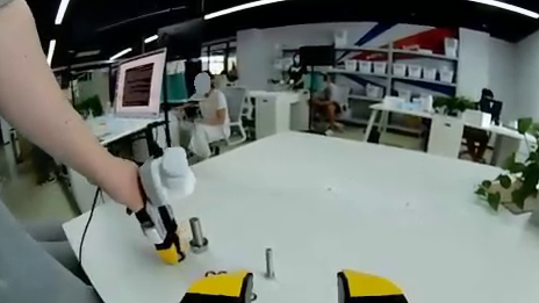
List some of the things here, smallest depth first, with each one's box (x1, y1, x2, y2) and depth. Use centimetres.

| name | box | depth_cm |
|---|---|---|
| silver metal bolt | [265, 247, 275, 279] | 36.5 |
| silver metal bolt | [189, 217, 208, 253] | 41.6 |
| computer monitor | [114, 50, 166, 117] | 76.9 |
| green potted plant | [433, 95, 477, 116] | 279.4 |
| white office chair | [223, 87, 247, 145] | 289.5 |
| white desk | [249, 91, 309, 139] | 367.1 |
| white storage bin | [445, 37, 459, 58] | 385.9 |
| white storage bin | [439, 68, 454, 82] | 410.0 |
| white storage bin | [408, 64, 423, 79] | 446.7 |
| white storage bin | [393, 63, 407, 77] | 463.3 |
| white storage bin | [366, 84, 383, 99] | 508.3 |

